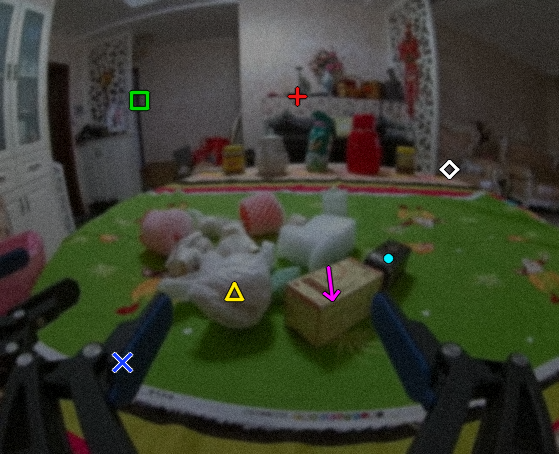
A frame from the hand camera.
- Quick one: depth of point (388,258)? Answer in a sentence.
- Measured from the camera, point (388,258) is 0.314 meters away.
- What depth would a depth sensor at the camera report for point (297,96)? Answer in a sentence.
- From the lens, point (297,96) is about 2.461 meters away.
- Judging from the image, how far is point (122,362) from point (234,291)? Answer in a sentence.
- The actual distance between point (122,362) and point (234,291) is close to 0.173 meters.
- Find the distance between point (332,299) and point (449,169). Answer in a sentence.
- The direct distance between point (332,299) and point (449,169) works out to 2.752 meters.
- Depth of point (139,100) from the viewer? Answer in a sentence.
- The depth at point (139,100) is 3.642 meters.
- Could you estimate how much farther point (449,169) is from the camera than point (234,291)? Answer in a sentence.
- Measured from the camera, point (449,169) sits behind point (234,291) by 2.064 meters.
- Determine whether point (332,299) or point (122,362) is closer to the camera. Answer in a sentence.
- Comparing point (332,299) with point (122,362), the nearer to the camera is point (122,362).
